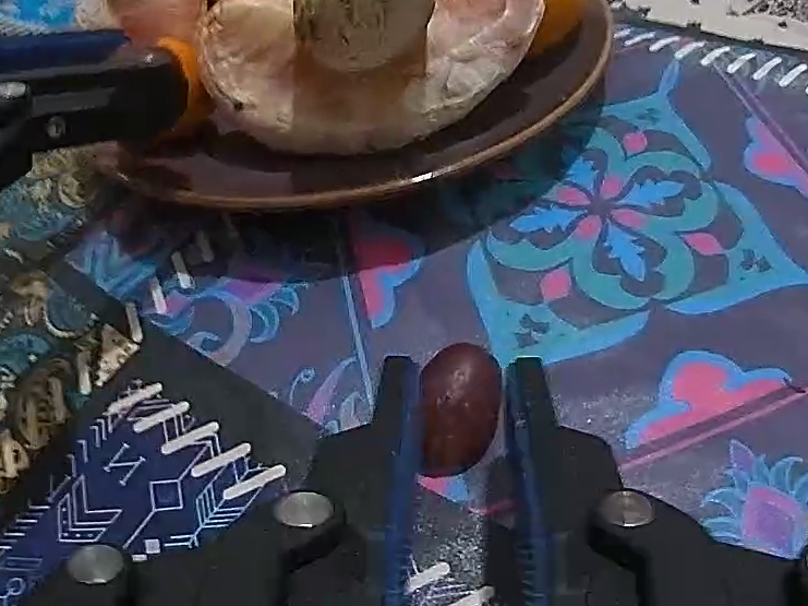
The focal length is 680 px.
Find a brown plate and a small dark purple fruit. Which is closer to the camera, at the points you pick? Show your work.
Brown plate: pixel (221, 167), depth ≈ 19.3 cm
Small dark purple fruit: pixel (463, 379), depth ≈ 13.9 cm
Compare the depths: 13.9 < 19.3
Closer to the camera: small dark purple fruit
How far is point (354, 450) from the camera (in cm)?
9.2
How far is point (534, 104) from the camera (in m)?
0.20
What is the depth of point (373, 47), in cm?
15.8
